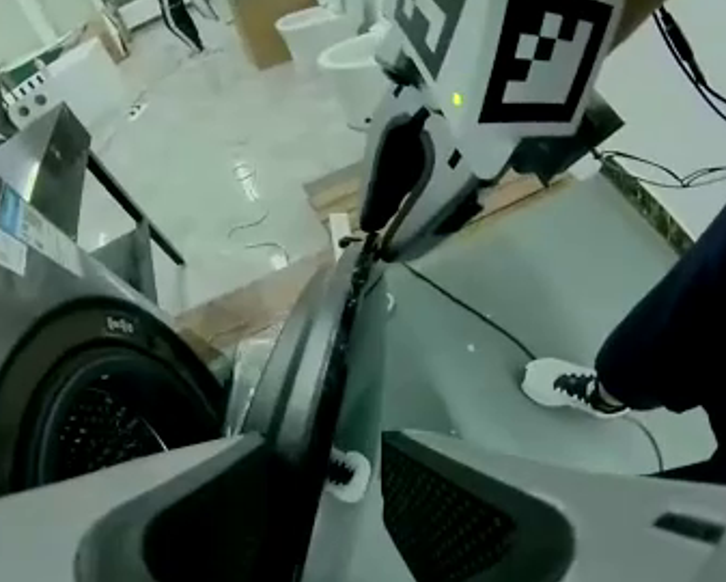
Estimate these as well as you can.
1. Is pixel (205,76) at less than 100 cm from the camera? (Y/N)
N
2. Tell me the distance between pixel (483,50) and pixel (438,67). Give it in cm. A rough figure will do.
around 3 cm
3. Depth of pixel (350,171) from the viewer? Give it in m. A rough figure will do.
around 1.40 m
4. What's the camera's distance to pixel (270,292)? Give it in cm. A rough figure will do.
around 93 cm
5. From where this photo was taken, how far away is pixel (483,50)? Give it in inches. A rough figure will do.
around 3 in
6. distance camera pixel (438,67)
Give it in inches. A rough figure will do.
around 4 in
